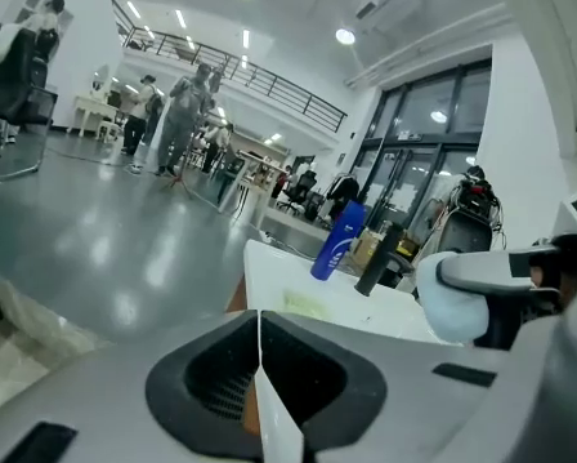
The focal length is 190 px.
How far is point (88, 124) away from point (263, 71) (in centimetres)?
506.2

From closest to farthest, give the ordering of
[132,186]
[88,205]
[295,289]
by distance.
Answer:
[295,289]
[88,205]
[132,186]

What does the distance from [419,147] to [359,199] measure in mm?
1810

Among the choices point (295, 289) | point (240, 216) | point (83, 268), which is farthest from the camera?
point (240, 216)

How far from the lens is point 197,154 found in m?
4.709

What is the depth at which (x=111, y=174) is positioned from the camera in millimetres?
1565

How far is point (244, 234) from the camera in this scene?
1.990 m

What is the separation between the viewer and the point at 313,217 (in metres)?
5.467

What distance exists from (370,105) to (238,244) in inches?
224.83

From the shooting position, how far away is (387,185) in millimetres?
4103

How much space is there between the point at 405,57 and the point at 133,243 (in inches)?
247.91

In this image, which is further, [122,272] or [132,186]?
[132,186]

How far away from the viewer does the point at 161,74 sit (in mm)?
3816

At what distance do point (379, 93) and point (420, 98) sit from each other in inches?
60.84

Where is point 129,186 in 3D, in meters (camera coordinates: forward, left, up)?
(1.577, 1.634, 0.452)

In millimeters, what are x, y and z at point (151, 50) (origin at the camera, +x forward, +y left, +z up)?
(3597, 4030, 5565)

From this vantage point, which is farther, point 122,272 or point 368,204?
point 368,204

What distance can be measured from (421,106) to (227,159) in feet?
14.989

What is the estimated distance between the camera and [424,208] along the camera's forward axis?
3.275 meters

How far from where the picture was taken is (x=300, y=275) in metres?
0.419

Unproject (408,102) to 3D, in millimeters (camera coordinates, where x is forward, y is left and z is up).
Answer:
(4027, -3158, 3152)

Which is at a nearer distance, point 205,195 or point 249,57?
point 205,195

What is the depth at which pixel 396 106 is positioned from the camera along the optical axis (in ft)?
14.173
